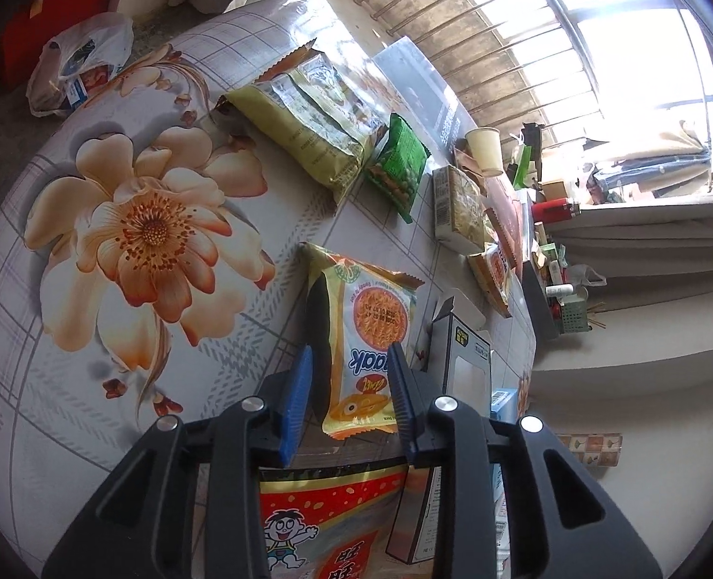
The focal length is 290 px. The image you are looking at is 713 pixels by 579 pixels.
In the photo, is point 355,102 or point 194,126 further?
point 355,102

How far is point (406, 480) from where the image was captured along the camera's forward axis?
0.165m

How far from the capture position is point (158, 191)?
0.101m

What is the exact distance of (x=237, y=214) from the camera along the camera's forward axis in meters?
0.128

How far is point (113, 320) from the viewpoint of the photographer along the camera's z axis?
0.275 ft

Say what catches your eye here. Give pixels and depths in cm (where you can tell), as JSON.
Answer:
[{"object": "white plastic bag", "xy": [79, 57]}, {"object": "cartoon boy", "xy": [287, 534]}, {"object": "cream paper cup", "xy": [484, 149], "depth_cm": 44.2}]

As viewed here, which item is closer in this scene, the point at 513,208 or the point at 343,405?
the point at 343,405

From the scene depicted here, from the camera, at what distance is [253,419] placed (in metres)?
0.071

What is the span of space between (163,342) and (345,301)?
0.084 m

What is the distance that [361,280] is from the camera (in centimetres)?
14.3

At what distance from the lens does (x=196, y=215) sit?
4.47 inches

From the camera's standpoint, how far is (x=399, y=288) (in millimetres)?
158

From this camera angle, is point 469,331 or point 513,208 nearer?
point 469,331

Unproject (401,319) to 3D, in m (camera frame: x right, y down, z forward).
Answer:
(0.024, 0.016, 0.154)

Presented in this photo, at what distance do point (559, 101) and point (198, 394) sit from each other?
6.791ft

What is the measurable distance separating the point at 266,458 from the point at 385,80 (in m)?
0.359

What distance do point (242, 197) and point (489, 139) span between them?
484mm

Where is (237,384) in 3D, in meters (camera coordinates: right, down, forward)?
(-0.054, 0.043, 0.118)
